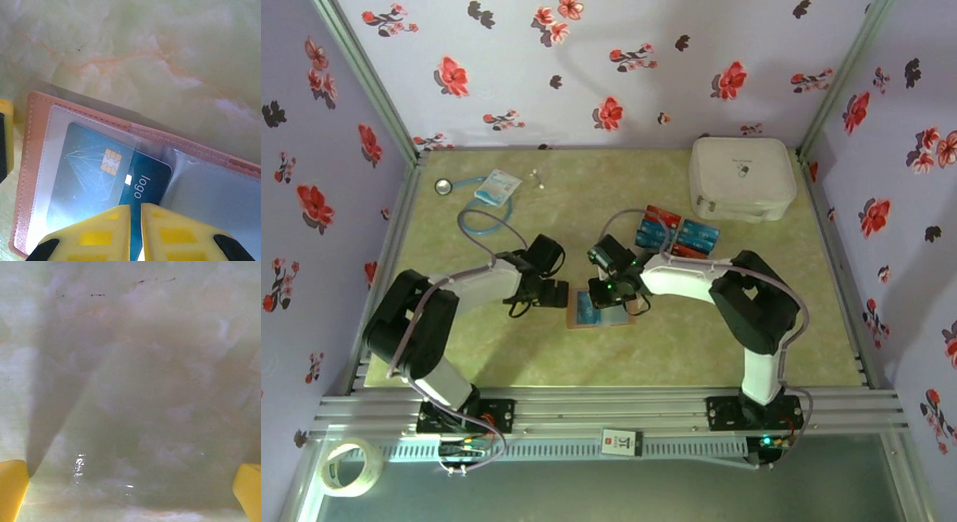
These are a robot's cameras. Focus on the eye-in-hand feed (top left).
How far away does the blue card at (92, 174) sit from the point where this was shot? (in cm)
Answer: It's about 10.6 centimeters away.
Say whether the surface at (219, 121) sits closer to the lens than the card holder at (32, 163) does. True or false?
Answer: True.
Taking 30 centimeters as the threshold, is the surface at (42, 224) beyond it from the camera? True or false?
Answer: False.
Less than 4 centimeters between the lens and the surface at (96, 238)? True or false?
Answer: False.
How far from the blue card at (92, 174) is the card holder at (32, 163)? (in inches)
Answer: 1.5 inches or so.
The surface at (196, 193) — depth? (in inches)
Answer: Maybe 3.6 inches.
